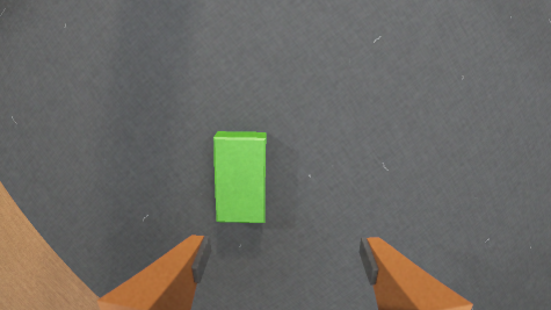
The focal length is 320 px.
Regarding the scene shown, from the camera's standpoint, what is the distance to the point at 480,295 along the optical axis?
0.247 metres

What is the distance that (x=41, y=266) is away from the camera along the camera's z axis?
1222 millimetres

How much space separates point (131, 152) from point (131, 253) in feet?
0.259

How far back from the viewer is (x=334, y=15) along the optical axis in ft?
0.590

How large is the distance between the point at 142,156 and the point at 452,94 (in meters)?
0.213

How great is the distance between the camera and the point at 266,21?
0.180 m

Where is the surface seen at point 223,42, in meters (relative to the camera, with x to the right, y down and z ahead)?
(-0.032, -0.067, 0.182)

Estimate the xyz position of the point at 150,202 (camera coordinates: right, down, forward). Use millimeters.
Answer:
(-86, 33, 208)

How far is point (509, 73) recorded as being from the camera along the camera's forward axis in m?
0.192

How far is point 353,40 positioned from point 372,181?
9.4cm

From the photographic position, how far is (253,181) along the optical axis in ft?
0.611

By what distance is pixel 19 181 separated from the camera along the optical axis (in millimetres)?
201

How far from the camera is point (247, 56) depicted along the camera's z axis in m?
0.185

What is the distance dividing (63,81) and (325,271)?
23.0 centimetres

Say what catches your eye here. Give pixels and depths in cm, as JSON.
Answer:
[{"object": "block", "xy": [239, 177], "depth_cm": 18.5}]
